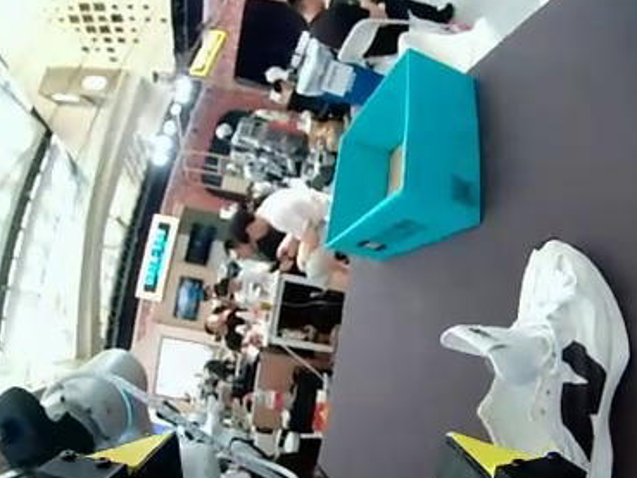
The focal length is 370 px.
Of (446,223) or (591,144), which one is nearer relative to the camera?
(591,144)

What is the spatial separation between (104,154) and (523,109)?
6.61 metres

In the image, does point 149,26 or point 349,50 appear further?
point 149,26

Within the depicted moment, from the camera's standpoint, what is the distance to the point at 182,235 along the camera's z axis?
6300mm

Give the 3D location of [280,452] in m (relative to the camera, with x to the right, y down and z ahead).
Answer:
(-0.321, 1.783, 2.659)

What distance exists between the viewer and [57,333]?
502.2cm

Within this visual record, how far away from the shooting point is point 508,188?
0.46 meters

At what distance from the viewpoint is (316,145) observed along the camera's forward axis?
15.186 ft

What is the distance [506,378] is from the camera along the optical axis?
0.21 meters

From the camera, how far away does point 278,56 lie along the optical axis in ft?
19.10

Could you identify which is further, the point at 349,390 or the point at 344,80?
the point at 344,80

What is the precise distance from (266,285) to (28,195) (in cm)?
463.2

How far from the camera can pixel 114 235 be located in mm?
6101

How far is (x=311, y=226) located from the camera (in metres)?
2.53

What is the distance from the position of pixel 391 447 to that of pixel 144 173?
267.79 inches

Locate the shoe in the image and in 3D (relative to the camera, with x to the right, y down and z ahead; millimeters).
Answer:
(560, 354), at (195, 83, 234)

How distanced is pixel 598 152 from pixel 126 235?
702.8 centimetres

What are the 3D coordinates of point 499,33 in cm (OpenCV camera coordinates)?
(64.5, -78.3, 105.7)
